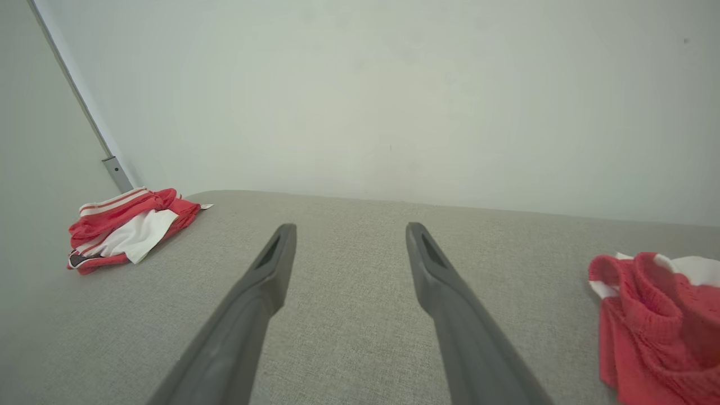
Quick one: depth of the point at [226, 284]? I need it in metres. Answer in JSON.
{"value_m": 0.298}
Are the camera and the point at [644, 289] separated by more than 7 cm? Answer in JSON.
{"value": true}
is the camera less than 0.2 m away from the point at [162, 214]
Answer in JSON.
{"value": false}
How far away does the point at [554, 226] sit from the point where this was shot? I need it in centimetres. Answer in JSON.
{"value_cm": 33.3}
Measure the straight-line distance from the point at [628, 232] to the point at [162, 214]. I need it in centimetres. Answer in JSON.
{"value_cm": 61.8}
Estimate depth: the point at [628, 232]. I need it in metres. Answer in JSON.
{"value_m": 0.311}
